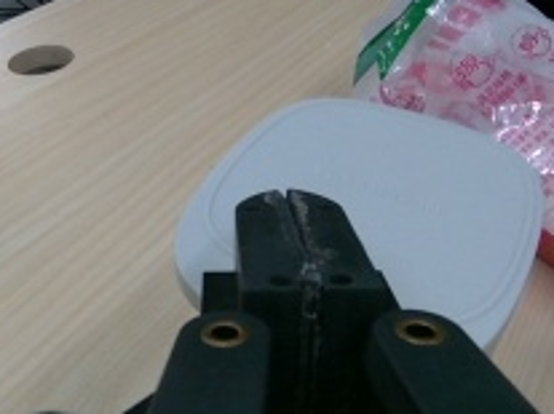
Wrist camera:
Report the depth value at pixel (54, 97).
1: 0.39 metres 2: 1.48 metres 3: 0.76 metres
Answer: 1
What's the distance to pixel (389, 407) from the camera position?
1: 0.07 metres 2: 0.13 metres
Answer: 1
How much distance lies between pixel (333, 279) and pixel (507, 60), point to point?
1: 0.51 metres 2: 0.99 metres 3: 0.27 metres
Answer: 3
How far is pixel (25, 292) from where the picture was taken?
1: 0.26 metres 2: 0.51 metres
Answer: 1
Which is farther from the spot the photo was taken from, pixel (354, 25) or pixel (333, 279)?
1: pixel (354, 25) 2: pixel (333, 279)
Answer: 1
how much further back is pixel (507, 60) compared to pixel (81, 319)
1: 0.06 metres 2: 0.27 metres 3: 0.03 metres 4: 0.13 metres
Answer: 1
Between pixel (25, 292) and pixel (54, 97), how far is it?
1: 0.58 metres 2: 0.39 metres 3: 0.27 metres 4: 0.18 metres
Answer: 4
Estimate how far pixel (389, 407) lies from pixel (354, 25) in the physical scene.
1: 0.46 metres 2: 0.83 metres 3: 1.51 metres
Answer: 1
